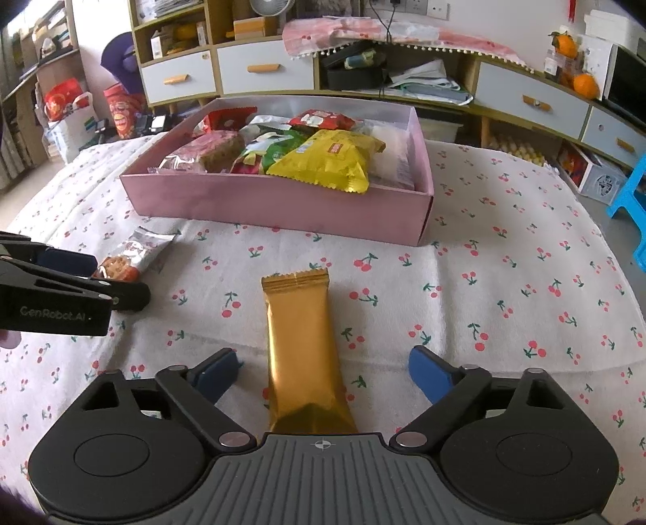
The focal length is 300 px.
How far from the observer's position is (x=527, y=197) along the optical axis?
0.244 m

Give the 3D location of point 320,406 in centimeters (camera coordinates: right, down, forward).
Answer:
(-0.2, 5.6, 12.3)

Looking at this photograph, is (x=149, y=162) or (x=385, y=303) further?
(x=149, y=162)

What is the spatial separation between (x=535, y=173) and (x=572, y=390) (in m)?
0.259

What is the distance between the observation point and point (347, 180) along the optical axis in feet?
0.577

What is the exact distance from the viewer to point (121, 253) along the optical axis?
184 millimetres

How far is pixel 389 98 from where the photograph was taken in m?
0.845

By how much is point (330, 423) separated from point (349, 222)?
131 millimetres

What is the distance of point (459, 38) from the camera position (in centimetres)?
65.9

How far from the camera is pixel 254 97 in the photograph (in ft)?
1.011

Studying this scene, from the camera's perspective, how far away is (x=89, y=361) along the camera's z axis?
0.138m

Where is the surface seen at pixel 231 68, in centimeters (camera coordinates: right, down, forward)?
(-32.7, -74.4, 84.0)

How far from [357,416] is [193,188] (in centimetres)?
18.3

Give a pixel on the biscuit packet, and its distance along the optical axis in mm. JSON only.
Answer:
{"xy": [133, 254], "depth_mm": 182}

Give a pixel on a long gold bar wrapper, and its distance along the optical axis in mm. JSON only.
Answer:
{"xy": [300, 351], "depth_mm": 141}

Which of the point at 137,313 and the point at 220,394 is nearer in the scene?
the point at 220,394

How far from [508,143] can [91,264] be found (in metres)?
1.306

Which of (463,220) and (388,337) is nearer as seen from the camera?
(388,337)

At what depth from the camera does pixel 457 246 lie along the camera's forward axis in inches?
7.99
